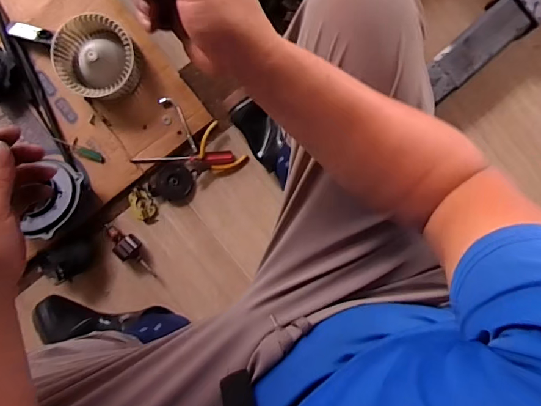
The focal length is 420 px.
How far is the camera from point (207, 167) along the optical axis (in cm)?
83.0

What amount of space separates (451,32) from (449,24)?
0.018 meters

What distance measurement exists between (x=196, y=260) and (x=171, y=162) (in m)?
0.207

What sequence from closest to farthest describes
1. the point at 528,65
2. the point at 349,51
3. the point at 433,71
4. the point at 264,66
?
the point at 264,66 → the point at 349,51 → the point at 433,71 → the point at 528,65

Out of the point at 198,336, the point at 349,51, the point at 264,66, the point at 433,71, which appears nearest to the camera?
the point at 264,66

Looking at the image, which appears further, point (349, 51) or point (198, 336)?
point (198, 336)

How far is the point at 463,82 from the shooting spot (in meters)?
0.788

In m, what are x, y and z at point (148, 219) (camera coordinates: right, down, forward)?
(-0.238, 0.033, 0.828)

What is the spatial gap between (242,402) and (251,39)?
0.339m

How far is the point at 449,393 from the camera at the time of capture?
8.62 inches

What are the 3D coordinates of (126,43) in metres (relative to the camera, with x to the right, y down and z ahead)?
(-0.254, -0.283, 0.750)

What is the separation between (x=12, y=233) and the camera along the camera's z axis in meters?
0.338

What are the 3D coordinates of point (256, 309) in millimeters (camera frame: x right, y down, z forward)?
(-16, 121, 481)

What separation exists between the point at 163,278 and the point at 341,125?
1.973 feet

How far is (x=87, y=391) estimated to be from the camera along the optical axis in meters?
0.435

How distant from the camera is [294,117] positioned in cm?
34.6

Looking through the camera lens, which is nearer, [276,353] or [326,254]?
[276,353]

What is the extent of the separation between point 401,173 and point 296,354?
0.705ft

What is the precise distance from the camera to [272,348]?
0.437 m

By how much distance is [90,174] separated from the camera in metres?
0.808

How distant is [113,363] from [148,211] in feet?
1.351

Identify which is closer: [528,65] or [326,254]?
[326,254]

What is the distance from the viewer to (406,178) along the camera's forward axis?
352 mm
